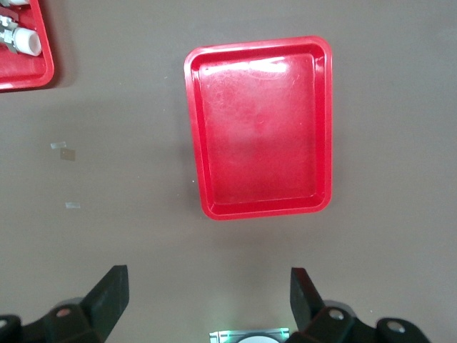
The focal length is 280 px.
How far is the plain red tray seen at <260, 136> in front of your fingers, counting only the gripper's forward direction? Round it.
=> 40 cm
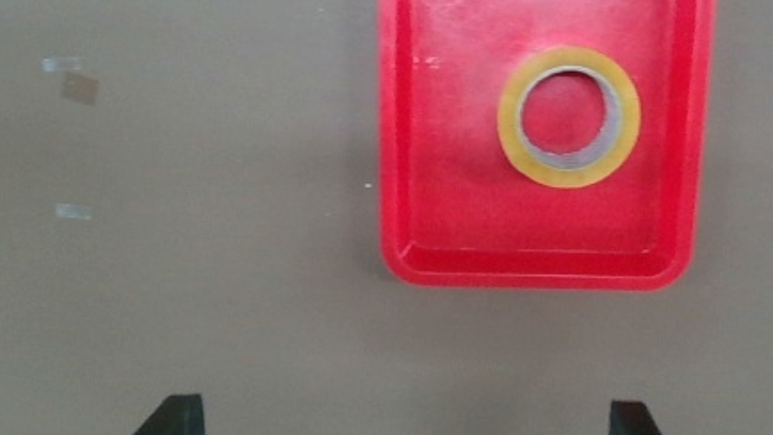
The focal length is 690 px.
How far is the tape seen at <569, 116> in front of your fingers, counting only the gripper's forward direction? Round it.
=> 43 cm
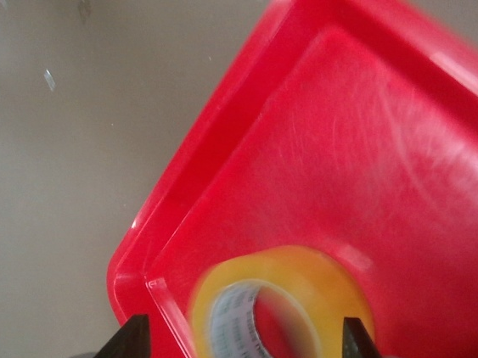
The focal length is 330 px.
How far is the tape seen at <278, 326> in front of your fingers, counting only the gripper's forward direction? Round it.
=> 8 cm
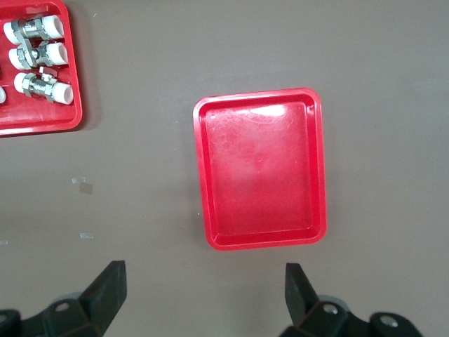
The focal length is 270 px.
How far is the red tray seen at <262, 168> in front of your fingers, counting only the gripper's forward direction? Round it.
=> 44 cm
